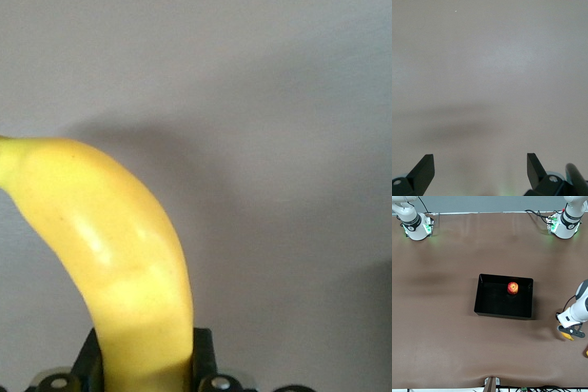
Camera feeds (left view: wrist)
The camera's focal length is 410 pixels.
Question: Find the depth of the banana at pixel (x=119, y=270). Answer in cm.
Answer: 12.7 centimetres

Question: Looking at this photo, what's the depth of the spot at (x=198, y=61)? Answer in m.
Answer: 0.213 metres

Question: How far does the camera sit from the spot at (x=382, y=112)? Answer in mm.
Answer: 216 millimetres

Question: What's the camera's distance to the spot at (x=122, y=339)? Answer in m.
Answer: 0.131 metres

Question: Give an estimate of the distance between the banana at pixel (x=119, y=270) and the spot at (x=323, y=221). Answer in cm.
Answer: 13.3 centimetres

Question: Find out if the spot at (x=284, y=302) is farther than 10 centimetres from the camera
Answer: Yes

